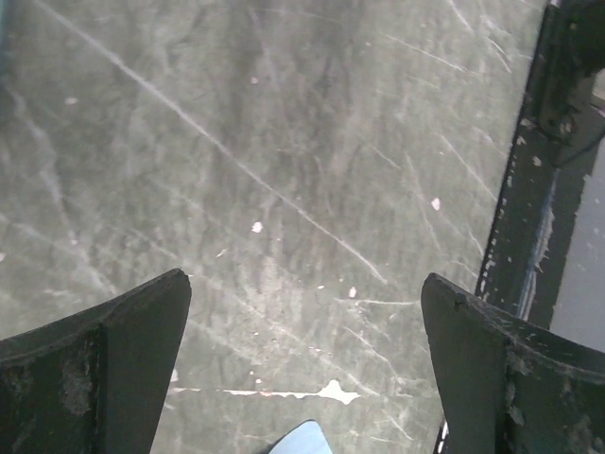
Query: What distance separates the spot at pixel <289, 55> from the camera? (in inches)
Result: 11.0 inches
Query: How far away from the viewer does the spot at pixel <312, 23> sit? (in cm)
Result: 28.5 centimetres
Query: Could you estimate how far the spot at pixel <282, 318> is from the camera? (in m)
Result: 0.299 metres
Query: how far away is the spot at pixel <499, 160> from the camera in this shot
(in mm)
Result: 374 millimetres
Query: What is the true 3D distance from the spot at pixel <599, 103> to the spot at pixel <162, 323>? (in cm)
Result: 49.6 centimetres
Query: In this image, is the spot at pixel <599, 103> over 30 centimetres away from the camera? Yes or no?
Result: yes
